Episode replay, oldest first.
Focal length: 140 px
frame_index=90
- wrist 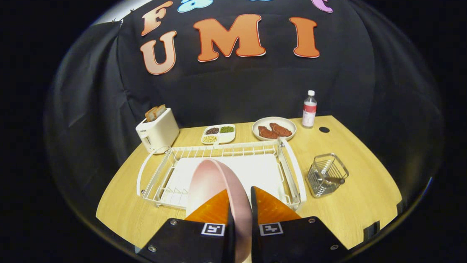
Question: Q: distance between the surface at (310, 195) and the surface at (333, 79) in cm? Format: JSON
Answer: {"value_cm": 69.5}

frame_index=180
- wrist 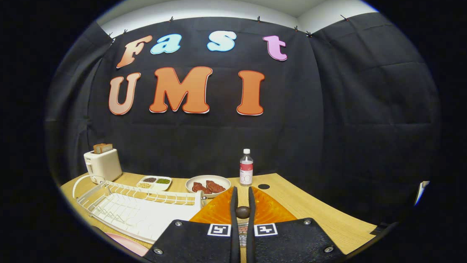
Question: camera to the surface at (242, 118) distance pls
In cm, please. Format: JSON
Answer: {"value_cm": 73.9}

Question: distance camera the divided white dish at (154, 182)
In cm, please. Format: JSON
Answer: {"value_cm": 50.8}

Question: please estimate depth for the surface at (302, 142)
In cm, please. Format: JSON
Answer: {"value_cm": 79.3}

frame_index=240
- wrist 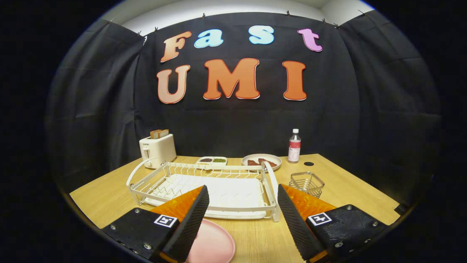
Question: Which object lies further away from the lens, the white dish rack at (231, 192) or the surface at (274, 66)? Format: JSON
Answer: {"value": "surface at (274, 66)"}

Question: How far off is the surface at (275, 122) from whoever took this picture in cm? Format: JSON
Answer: {"value_cm": 78.8}

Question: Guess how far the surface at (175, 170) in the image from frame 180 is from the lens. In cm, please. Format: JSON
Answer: {"value_cm": 68.0}

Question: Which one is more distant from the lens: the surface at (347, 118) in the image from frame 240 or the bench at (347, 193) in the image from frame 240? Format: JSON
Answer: {"value": "surface at (347, 118) in the image from frame 240"}

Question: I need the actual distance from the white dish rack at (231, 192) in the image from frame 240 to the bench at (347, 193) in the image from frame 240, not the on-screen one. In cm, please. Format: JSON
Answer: {"value_cm": 40.6}

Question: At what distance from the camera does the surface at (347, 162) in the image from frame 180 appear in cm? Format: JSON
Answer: {"value_cm": 63.8}

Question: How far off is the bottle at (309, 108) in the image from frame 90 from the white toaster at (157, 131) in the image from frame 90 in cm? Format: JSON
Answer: {"value_cm": 64.0}

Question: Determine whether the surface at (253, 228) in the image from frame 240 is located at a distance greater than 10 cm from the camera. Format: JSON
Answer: {"value": true}

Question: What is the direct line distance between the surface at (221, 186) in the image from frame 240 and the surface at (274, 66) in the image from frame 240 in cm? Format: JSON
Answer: {"value_cm": 80.4}

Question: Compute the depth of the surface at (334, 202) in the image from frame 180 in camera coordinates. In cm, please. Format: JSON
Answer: {"value_cm": 65.2}

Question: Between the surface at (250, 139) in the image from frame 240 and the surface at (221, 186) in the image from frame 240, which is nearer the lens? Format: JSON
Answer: {"value": "surface at (221, 186) in the image from frame 240"}

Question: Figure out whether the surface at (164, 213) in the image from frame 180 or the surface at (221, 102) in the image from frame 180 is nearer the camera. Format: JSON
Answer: {"value": "surface at (164, 213) in the image from frame 180"}

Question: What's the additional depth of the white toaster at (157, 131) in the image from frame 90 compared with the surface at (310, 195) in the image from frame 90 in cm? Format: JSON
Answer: {"value_cm": 20.2}

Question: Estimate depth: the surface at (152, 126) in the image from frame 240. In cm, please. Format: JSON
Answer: {"value_cm": 88.7}

